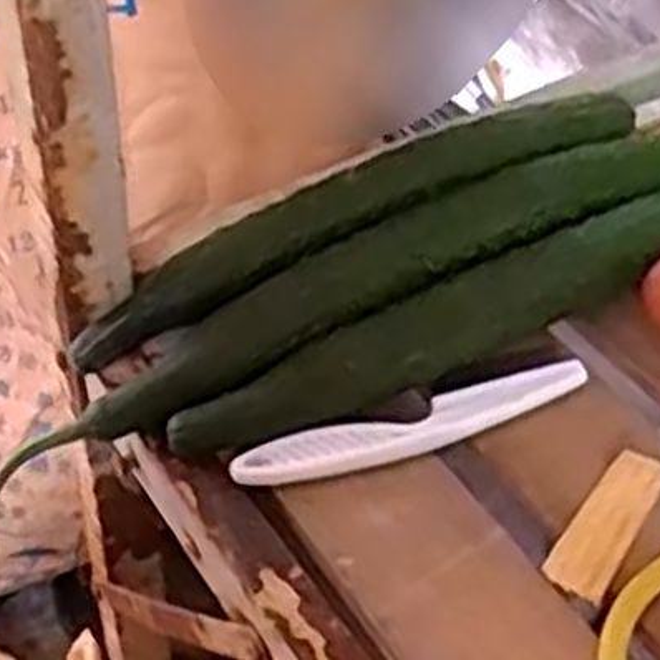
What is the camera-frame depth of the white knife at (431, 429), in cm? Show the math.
Edge pixels: (231, 479), (586, 382)
Actual size parallel to the image plane ≈ 13.3 cm
Size in pixels = sqrt((586 - 231)^2 + (479 - 382)^2) = 368 px
Focal length ≈ 1250 px
Depth = focal length * actual size / size in pixels = 1250 * 13.3 / 368 = 45.2 cm
